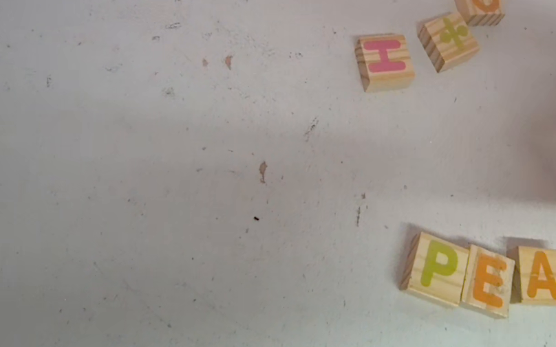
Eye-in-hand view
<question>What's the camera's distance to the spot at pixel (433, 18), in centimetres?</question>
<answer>29.3 cm.</answer>
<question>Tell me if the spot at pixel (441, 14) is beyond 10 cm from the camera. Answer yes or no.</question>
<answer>Yes.</answer>
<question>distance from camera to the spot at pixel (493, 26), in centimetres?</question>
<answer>29.7 cm.</answer>
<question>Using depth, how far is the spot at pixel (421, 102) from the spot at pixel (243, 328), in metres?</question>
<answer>0.154 m.</answer>
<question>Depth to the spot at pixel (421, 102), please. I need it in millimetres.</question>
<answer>276 mm.</answer>
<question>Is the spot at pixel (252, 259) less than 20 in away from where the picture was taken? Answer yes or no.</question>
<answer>Yes.</answer>
